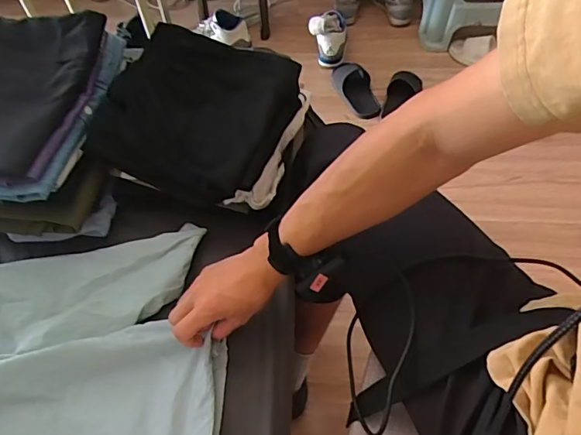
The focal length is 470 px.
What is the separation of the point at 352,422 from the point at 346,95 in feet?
3.745

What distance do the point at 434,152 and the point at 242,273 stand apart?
0.264 meters

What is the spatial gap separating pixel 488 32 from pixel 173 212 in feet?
4.187

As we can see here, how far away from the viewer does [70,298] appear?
64.4 cm

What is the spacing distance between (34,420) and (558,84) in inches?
24.61

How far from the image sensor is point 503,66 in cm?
31.0

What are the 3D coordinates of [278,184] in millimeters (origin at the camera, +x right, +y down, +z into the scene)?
(-18, -49, 701)

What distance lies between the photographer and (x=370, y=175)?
0.427 metres

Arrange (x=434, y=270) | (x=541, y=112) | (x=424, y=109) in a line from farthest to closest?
(x=434, y=270) → (x=424, y=109) → (x=541, y=112)

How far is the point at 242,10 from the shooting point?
1.808 metres

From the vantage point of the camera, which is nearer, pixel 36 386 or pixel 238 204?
pixel 36 386

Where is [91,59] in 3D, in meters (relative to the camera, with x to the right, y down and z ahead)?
(-0.286, -0.226, 0.677)

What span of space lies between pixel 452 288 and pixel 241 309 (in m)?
0.238

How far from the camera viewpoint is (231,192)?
2.011 feet

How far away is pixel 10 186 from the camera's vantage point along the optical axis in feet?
1.964

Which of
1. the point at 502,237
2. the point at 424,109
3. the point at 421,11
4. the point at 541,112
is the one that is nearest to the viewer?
the point at 541,112

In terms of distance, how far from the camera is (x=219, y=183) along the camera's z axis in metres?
0.611

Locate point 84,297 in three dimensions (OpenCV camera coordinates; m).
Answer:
(-0.280, 0.109, 0.642)

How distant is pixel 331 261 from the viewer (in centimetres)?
53.9

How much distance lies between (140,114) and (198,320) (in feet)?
1.034

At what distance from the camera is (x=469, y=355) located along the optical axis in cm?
44.8

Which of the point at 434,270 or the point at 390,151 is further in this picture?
the point at 434,270

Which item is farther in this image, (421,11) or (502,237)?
(421,11)
